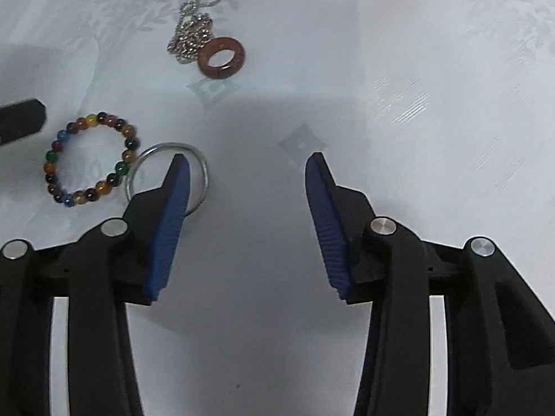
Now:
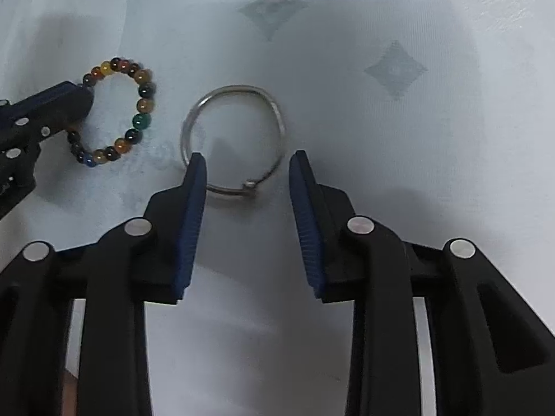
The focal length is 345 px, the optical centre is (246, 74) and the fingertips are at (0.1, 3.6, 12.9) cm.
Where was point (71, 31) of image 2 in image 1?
[43, 74]
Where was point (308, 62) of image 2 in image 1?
[235, 133]
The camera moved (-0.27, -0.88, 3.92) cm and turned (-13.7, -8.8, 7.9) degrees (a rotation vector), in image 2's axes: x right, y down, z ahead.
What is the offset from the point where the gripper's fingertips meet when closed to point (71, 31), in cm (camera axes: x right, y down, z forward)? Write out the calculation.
In image 1: (43, 74)
Lens distortion: too large to triangulate
Depth by eye ~ 22.1 cm
Right of the camera ~ -12.4 cm
Down from the camera ~ -3.0 cm
From the fingertips = (right, down, depth) - fingertips = (-12.4, -3.0, 22.1) - (0.1, 3.6, 12.9) = (-12.5, -6.6, 9.2) cm
Between the fingers? no
